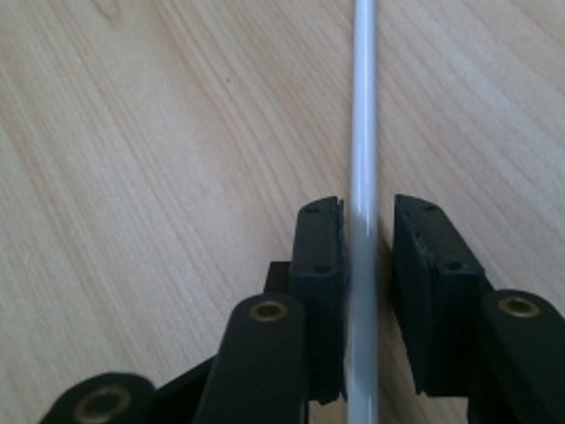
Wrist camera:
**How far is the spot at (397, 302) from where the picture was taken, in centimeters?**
8.7

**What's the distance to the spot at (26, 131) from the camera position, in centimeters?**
13.4

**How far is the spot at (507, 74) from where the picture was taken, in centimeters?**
11.3

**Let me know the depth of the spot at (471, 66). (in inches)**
4.5

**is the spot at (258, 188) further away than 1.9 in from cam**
Yes

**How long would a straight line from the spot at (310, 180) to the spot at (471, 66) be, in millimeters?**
52

